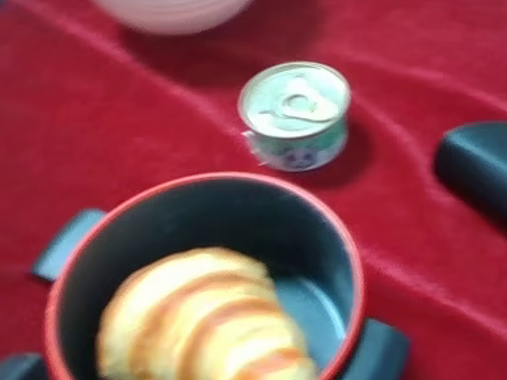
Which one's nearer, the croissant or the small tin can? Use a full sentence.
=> Of the croissant and the small tin can, the lower depth value goes to the croissant.
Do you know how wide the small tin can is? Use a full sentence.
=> The real width of the small tin can is roughly 6.3 centimetres.
